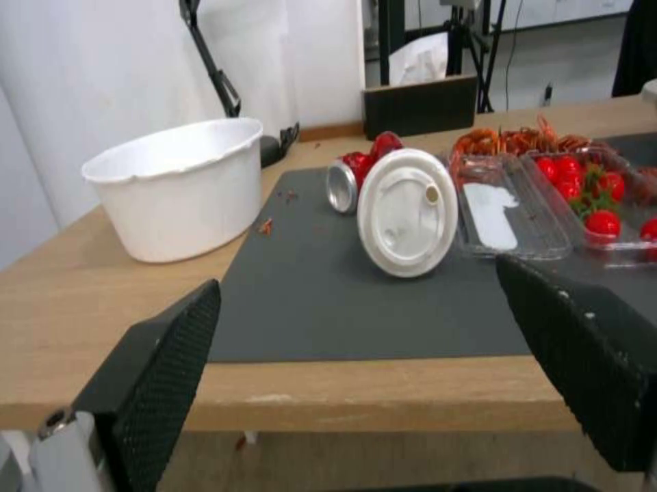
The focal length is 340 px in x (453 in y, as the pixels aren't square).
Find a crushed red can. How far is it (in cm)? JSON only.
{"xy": [348, 171], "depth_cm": 42.0}
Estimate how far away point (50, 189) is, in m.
0.968
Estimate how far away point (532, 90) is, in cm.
256.9
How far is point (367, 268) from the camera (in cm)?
34.3
